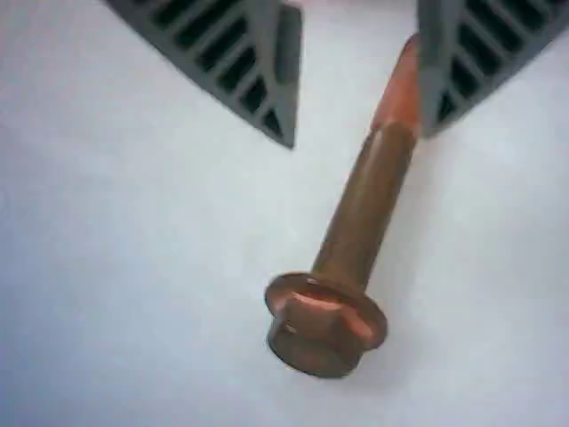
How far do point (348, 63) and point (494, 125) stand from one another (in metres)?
0.064

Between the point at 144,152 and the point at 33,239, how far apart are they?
66 mm

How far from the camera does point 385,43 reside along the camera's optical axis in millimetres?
137

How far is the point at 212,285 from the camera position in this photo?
19.4 centimetres

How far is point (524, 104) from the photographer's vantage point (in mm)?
152

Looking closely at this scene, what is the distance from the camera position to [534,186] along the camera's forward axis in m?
0.173

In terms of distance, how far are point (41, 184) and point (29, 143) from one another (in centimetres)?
1.7

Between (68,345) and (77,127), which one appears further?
(68,345)

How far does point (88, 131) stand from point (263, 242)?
83 millimetres

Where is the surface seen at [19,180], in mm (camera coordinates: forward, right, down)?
(156, -98, -11)

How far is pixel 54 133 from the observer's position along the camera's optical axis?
147 mm

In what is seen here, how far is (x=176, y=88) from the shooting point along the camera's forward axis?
0.461 ft

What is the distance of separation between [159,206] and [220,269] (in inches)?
1.68

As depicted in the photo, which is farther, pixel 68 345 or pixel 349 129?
pixel 68 345

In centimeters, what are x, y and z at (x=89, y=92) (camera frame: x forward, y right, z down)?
(13.9, -6.4, -4.0)

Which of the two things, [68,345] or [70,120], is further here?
[68,345]

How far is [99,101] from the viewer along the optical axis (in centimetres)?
14.1

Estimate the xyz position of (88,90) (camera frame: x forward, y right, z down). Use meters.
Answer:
(0.139, -0.064, -0.040)

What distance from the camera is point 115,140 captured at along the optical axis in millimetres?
150

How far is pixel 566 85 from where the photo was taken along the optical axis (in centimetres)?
14.9

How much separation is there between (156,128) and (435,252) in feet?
0.445
